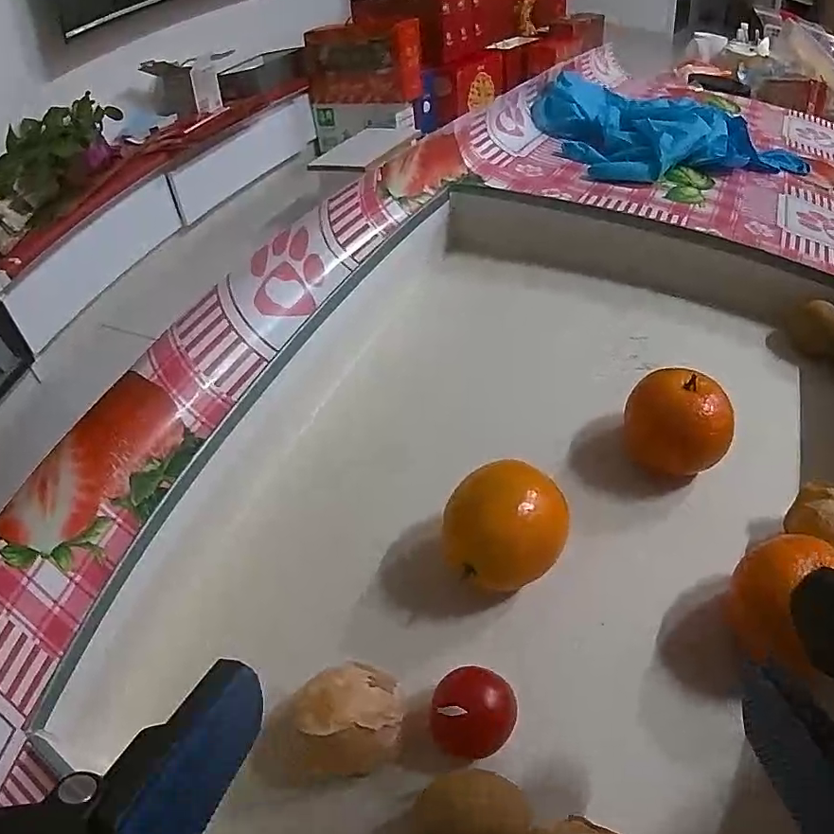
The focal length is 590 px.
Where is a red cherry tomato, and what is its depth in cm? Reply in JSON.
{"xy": [471, 718], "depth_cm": 13.4}
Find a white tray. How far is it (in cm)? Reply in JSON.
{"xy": [503, 329], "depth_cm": 24.3}
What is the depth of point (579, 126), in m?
0.377
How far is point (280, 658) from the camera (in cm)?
15.9
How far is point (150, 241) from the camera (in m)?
1.228
